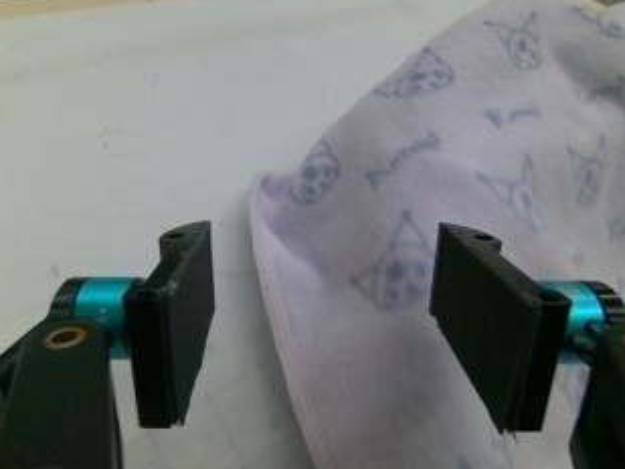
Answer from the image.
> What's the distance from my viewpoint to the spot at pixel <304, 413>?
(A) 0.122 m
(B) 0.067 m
A
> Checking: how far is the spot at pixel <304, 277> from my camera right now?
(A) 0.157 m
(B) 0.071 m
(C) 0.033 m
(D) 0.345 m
A
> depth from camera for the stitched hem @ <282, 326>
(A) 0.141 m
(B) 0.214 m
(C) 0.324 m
A
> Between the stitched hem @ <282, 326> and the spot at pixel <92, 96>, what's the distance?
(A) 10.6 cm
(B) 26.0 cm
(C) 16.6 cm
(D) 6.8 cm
C
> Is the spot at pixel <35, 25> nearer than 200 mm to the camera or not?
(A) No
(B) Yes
A
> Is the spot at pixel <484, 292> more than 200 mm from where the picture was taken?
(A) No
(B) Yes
A
